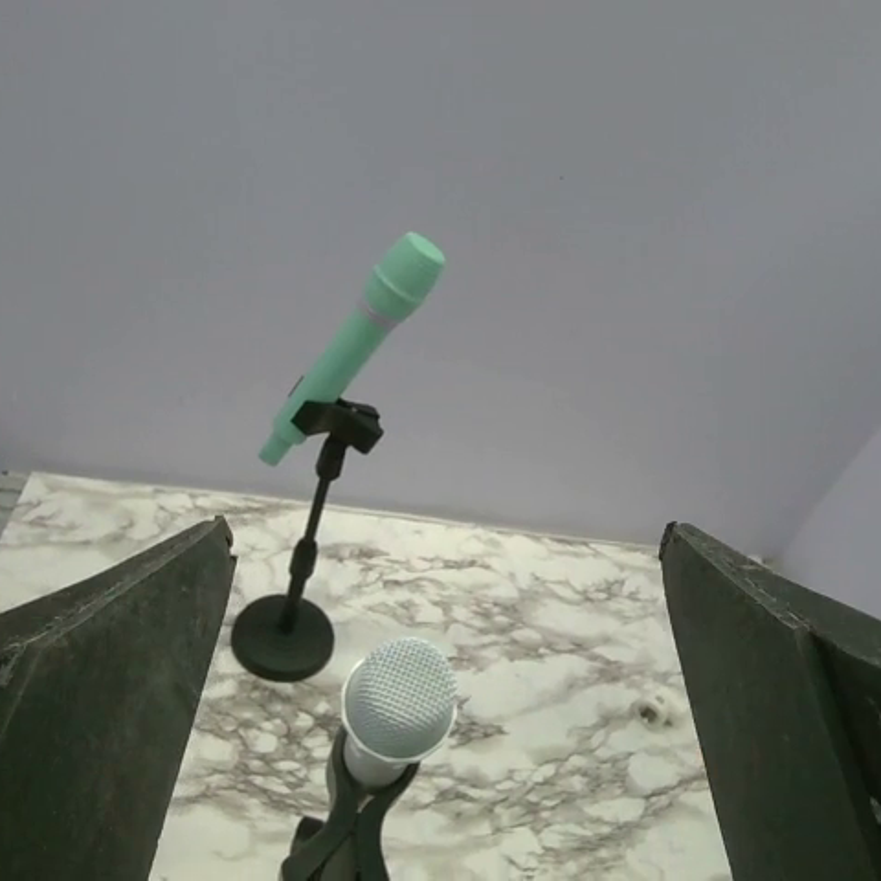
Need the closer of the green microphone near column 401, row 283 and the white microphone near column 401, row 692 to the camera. The white microphone.
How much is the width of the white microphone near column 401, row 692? ~5.5 cm.
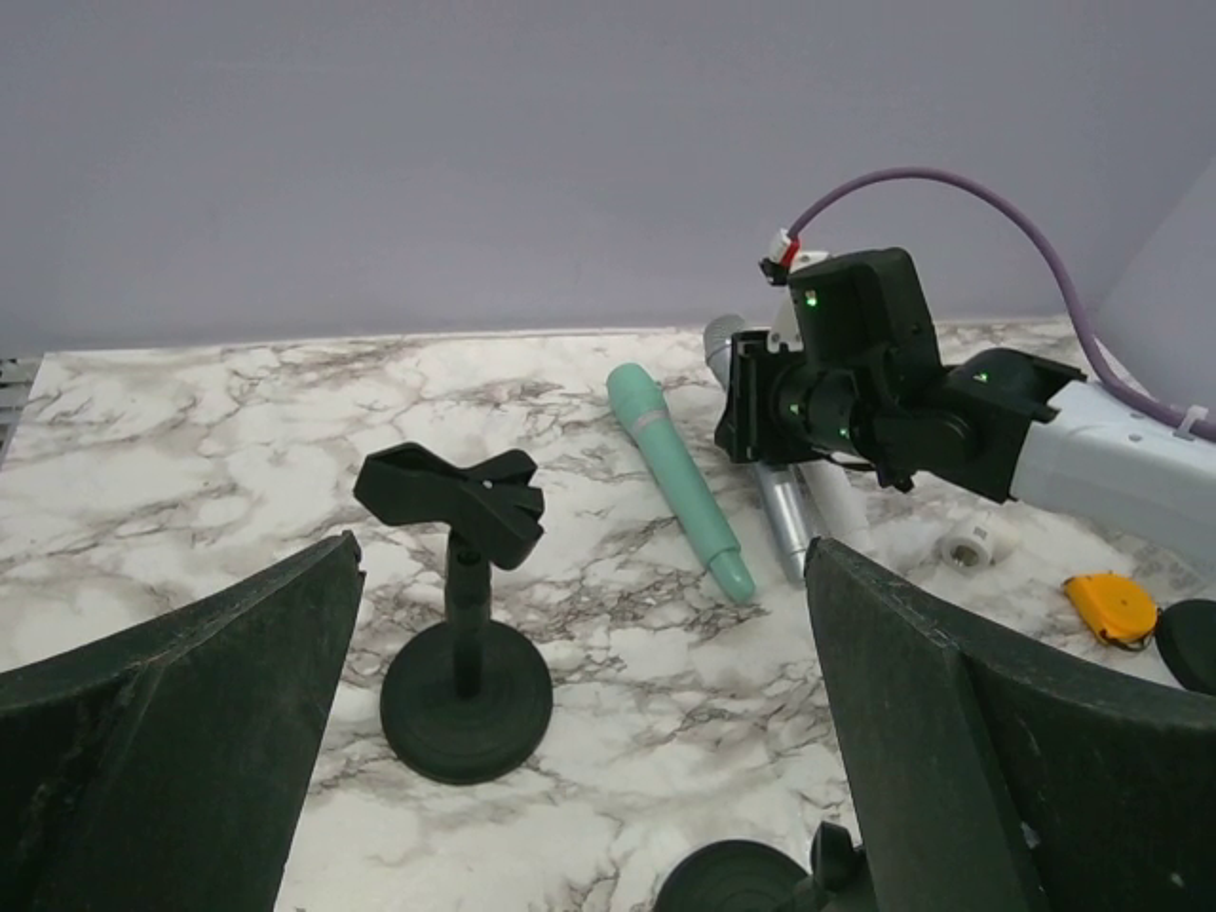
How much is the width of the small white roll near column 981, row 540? ~4.2 cm.
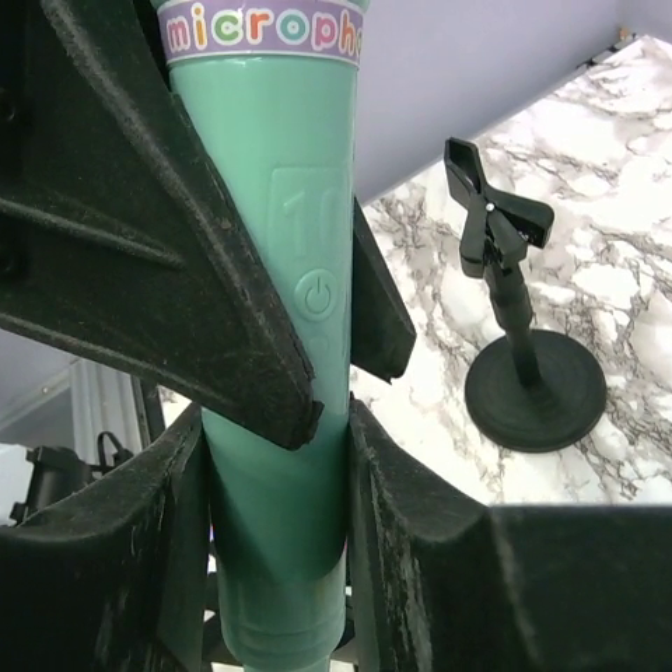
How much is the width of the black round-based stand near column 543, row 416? ~10.7 cm.
